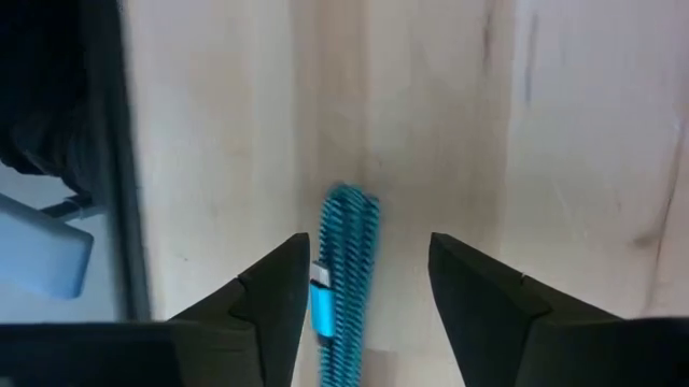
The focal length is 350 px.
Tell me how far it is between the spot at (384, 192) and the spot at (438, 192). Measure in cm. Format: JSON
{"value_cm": 2}
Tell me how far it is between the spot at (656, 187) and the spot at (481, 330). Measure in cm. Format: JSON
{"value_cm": 7}
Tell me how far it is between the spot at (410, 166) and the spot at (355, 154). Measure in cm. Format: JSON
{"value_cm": 2}
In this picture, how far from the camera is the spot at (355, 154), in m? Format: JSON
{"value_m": 0.12}
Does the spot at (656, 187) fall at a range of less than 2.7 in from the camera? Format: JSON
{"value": false}
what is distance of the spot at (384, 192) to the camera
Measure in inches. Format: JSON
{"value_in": 5}
